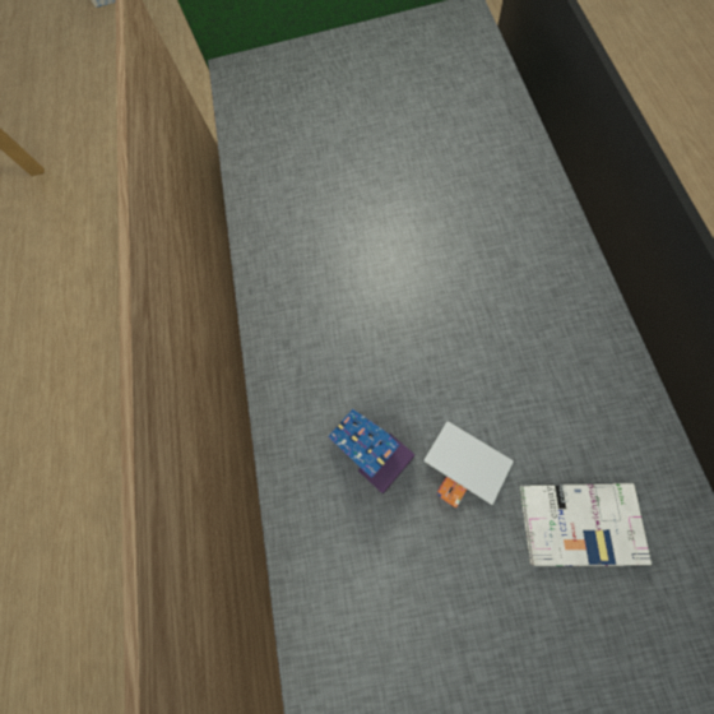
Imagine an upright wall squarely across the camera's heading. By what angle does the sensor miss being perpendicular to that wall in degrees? 19
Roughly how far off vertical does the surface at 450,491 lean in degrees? 89
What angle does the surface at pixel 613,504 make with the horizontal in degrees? 0
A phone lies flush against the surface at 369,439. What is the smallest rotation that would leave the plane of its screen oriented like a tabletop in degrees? 47
